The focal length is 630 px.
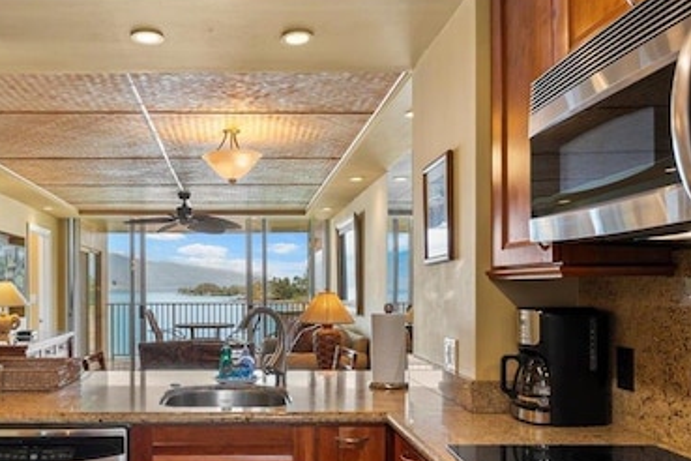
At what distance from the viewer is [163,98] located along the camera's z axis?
350 cm

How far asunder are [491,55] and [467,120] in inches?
8.9

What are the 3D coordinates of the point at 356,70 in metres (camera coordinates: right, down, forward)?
(0.03, -0.72, 2.98)

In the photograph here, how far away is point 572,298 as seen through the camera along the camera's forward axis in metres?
2.28

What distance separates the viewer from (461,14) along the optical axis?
2418 mm

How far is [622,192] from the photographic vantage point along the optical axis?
1337 millimetres

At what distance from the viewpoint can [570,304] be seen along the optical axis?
227cm

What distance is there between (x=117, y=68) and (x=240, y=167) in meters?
1.41

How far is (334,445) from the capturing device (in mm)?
2122

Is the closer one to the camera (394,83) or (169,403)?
(169,403)

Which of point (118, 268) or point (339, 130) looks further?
point (118, 268)

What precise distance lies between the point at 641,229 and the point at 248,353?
6.24 feet

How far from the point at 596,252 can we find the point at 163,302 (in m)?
8.75

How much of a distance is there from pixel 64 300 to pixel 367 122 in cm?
625

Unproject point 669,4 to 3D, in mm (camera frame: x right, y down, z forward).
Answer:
(556, -389, 1245)

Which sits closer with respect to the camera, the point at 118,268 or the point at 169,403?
the point at 169,403

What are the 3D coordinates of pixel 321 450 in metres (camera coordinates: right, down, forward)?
(-0.09, 0.76, 2.11)

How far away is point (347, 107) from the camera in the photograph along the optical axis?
12.4 feet

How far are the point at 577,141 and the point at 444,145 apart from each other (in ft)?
3.45

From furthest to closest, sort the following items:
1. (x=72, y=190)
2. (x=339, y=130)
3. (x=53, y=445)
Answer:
(x=72, y=190), (x=339, y=130), (x=53, y=445)

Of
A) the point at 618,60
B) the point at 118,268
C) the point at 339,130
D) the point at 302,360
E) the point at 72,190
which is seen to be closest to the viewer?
the point at 618,60

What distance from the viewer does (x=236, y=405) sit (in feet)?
8.62

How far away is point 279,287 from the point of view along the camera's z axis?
951 centimetres
